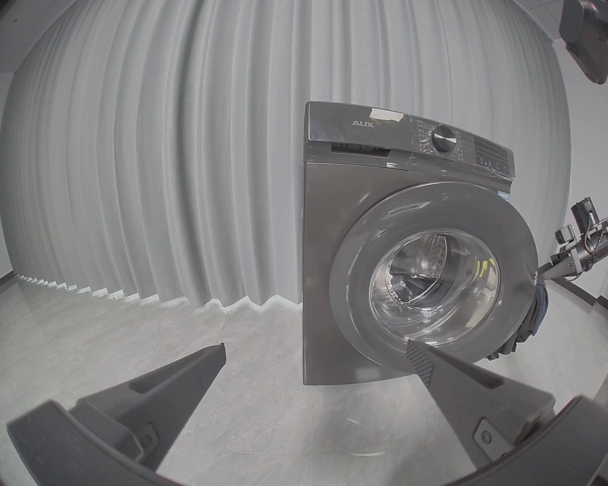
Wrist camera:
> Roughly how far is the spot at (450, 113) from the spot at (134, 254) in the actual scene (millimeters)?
1939 millimeters
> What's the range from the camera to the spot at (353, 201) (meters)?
0.388 meters
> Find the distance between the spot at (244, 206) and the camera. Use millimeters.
908 millimeters
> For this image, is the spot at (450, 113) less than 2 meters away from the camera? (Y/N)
Y
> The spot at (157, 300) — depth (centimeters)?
103.5 centimeters
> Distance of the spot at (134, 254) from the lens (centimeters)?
92.6 centimeters
